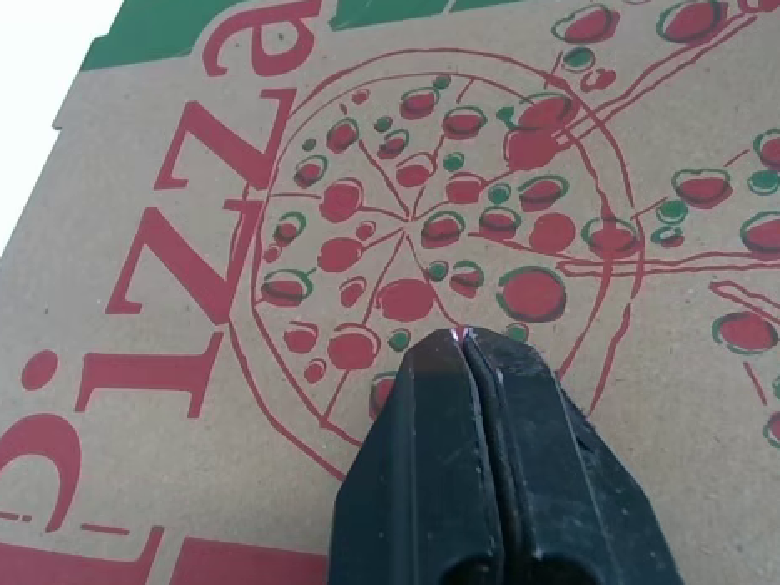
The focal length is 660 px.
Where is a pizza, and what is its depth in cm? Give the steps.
Position in the image: (430, 208)
Opposite edges: (249, 292), (625, 190)
Span in pixels = sqrt((625 - 249)^2 + (292 - 190)^2) = 390 px
Physical span: about 7.0 cm
Distance = focal length * physical span / span in pixels = 660 * 7.0 / 390 = 11.8 cm
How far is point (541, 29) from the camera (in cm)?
13.0
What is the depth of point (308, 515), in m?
0.10
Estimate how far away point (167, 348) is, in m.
0.12
